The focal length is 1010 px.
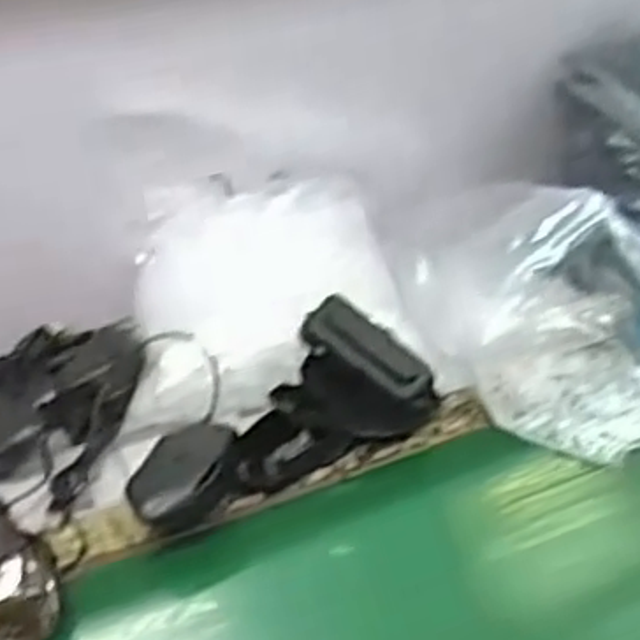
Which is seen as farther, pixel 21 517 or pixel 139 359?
pixel 139 359

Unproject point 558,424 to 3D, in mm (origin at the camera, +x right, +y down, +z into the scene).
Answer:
(182, 80, 756)

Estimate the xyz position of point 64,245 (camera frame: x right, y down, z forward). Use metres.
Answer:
(-0.310, -0.088, 1.275)

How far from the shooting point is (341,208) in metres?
0.882

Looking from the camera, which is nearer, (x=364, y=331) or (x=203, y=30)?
(x=364, y=331)

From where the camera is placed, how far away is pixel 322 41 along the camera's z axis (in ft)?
4.396

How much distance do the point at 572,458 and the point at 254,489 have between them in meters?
0.236

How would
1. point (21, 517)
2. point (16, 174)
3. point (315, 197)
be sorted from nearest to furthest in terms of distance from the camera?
point (21, 517) → point (315, 197) → point (16, 174)

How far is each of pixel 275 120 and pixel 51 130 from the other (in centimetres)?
28.7

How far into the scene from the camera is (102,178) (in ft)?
4.209

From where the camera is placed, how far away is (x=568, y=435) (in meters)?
0.747

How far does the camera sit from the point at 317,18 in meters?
1.326

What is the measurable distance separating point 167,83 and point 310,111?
0.609 feet

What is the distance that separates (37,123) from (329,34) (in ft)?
1.246

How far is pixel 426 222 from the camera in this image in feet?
4.661

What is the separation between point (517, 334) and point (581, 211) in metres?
0.211

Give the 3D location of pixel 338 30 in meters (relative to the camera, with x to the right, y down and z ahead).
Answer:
(0.026, -0.363, 1.335)

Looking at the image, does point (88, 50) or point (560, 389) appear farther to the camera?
point (88, 50)

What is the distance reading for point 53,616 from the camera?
61.0cm

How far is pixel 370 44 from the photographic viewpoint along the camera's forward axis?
52.73 inches

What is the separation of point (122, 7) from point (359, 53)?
11.71 inches

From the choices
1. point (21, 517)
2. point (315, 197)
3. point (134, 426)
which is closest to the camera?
point (21, 517)

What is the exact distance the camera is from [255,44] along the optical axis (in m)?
1.333
